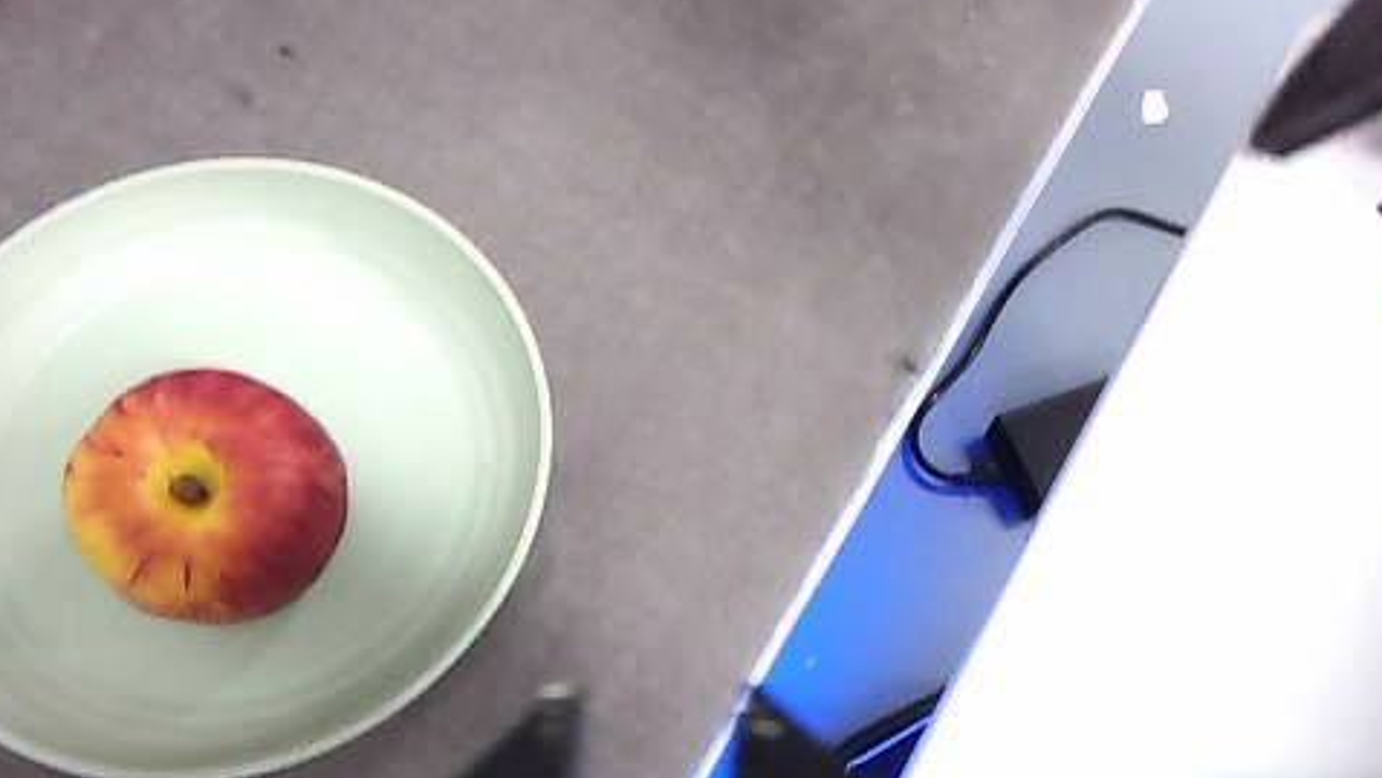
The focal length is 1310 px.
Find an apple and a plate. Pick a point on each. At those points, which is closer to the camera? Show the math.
Apple: pixel (203, 484), depth ≈ 34.6 cm
Plate: pixel (305, 276), depth ≈ 42.6 cm
Comparison: 34.6 < 42.6
Answer: apple
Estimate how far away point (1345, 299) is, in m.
0.426
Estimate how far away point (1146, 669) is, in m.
0.386
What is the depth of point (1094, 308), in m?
1.239
